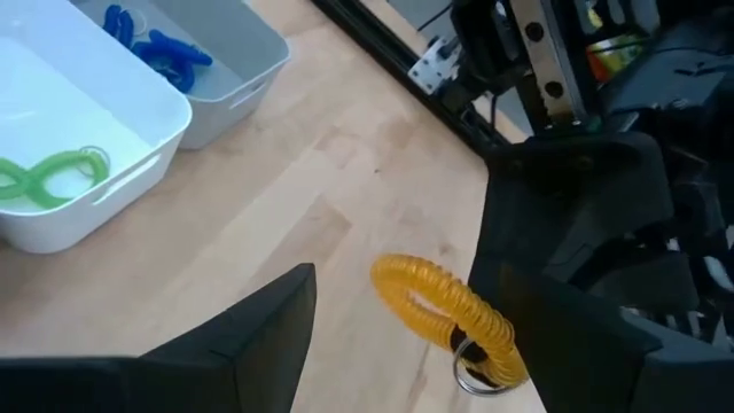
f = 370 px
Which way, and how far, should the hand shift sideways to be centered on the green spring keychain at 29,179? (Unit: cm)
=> For the green spring keychain at 29,179: 25.5 cm to the left.
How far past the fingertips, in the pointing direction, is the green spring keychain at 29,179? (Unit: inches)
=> 6.2 in more.
